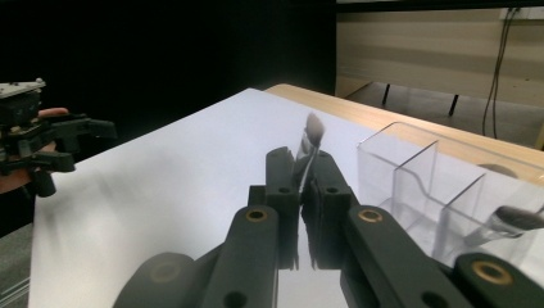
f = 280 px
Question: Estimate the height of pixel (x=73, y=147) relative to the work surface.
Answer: 88 millimetres

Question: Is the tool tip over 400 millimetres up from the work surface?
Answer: No

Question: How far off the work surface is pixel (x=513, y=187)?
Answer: 78 millimetres

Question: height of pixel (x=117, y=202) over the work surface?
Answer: 0 millimetres

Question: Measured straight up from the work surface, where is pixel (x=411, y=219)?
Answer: 52 millimetres

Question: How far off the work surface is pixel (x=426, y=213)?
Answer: 69 millimetres

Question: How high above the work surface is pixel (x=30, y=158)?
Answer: 122 millimetres

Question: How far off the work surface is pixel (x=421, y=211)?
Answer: 69 millimetres

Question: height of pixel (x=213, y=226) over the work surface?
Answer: 0 millimetres

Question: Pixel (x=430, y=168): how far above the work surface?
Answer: 68 millimetres

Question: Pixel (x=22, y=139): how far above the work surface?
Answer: 135 millimetres

